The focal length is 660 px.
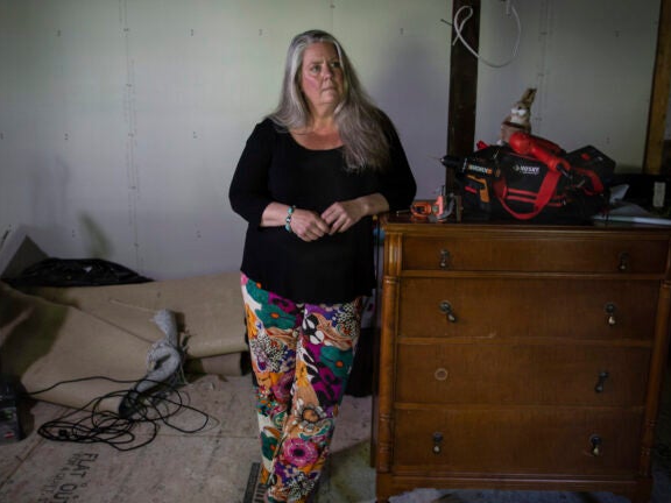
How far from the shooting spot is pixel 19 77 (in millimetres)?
3346

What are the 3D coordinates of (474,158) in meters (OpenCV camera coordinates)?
(0.40, -0.27, 1.91)

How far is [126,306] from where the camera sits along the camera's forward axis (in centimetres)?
325

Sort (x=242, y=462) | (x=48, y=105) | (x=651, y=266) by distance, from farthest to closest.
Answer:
1. (x=48, y=105)
2. (x=242, y=462)
3. (x=651, y=266)

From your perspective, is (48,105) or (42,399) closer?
(42,399)

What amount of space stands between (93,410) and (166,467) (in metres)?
0.53

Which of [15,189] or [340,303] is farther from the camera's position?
[15,189]

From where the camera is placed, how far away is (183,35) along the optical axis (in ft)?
10.8

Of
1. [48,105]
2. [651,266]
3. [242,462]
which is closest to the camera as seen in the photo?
[651,266]

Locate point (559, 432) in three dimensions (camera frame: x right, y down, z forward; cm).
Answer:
(66, 54, 198)

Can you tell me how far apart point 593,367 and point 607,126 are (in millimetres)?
1867

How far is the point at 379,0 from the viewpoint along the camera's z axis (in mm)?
3235

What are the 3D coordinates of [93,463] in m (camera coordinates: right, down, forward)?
(-0.88, 0.77, 2.37)

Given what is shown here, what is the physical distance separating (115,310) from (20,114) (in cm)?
116

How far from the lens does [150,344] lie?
118 inches

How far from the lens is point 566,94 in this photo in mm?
3363

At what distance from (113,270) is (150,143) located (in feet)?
2.28

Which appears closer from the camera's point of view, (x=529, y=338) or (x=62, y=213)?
(x=529, y=338)

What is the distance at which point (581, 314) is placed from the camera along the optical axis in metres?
1.88

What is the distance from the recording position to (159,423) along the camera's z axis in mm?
2664

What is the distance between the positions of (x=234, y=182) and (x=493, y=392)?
974 millimetres

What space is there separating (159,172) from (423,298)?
2049 millimetres

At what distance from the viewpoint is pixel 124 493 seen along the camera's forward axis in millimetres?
2203
